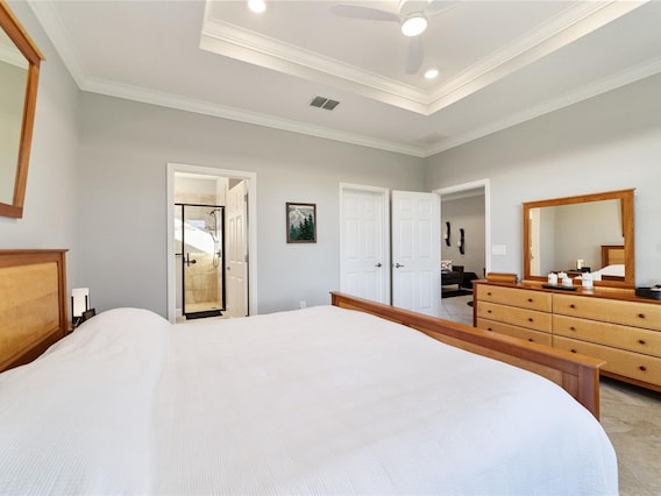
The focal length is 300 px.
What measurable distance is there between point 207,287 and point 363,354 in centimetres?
513

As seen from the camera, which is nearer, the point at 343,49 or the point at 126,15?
the point at 126,15

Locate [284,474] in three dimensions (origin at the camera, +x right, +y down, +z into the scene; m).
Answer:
(-0.10, 0.50, 0.65)

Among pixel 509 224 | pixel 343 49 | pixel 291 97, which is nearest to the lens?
pixel 343 49

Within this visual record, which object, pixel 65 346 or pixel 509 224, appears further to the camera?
pixel 509 224

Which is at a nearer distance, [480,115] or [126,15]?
[126,15]

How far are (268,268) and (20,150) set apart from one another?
7.94 ft

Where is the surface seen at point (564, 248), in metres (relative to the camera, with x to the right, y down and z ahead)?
(2.51, 0.01, 3.22)

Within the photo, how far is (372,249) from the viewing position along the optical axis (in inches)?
172

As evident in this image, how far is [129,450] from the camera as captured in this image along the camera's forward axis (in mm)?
633

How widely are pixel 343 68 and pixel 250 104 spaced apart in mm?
1088

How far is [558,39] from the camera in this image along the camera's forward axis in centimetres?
238

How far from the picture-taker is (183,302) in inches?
203

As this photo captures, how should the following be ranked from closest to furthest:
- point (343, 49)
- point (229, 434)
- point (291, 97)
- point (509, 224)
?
point (229, 434), point (343, 49), point (291, 97), point (509, 224)

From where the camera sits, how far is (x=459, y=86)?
315 cm

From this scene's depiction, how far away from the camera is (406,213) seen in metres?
4.45

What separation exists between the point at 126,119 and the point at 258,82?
1.39 metres

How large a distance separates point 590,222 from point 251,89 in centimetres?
364

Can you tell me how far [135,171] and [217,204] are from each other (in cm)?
300

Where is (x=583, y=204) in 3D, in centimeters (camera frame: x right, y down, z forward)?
(258, -45, 307)

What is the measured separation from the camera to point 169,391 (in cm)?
104

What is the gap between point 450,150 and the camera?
446cm

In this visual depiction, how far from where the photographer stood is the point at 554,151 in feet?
10.8
